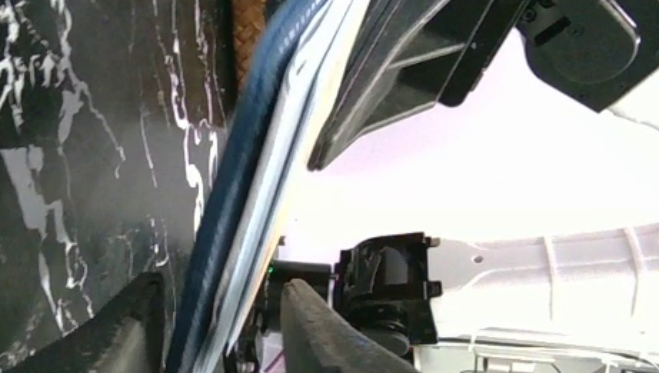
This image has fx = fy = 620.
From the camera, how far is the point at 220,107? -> 37.2 cm
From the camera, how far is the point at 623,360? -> 85.3 cm
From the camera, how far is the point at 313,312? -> 11.4 cm
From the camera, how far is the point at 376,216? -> 81.1 cm
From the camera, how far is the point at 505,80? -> 70.7 cm
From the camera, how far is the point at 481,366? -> 91.1 cm
